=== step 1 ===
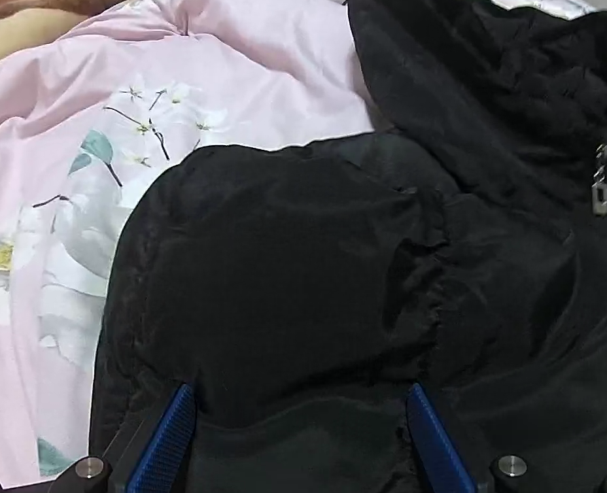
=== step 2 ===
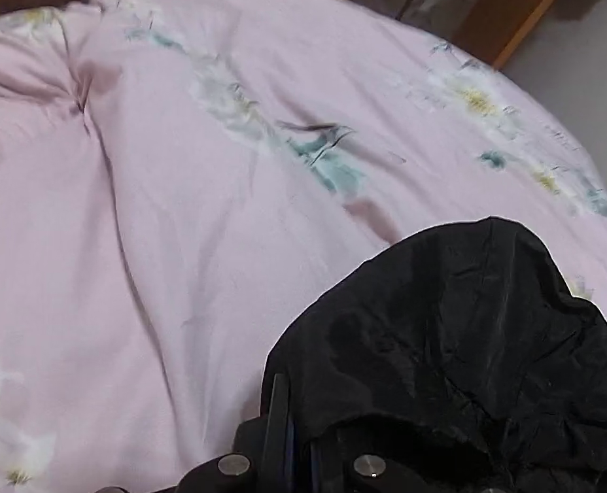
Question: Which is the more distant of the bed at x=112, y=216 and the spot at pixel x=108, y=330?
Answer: The bed at x=112, y=216.

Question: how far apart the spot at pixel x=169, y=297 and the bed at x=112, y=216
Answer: About 7.6 cm.

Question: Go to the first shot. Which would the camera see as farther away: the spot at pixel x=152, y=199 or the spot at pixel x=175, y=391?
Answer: The spot at pixel x=152, y=199.

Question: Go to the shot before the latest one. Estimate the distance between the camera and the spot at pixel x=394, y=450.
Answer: About 9.4 cm.

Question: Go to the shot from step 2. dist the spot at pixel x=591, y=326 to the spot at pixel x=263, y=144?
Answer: About 25.7 cm.

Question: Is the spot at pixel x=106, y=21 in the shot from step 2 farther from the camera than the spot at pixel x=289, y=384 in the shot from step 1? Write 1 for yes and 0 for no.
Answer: 1

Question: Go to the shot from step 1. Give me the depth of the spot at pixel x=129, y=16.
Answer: About 47.3 cm.

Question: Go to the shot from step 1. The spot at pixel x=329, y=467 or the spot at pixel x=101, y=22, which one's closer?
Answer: The spot at pixel x=329, y=467.

